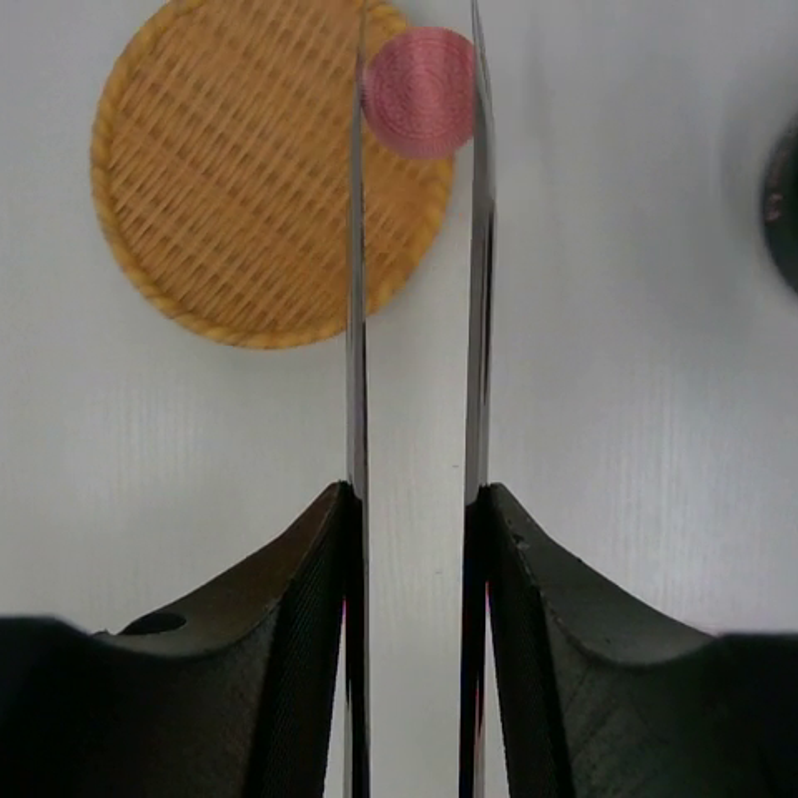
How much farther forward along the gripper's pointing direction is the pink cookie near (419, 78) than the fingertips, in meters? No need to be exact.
Along the gripper's pointing direction, the pink cookie near (419, 78) lies ahead of the fingertips by 0.16 m.
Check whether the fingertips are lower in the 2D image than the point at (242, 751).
No.
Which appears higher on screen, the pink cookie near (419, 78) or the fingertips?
In the image, the pink cookie near (419, 78) appears higher than the fingertips.
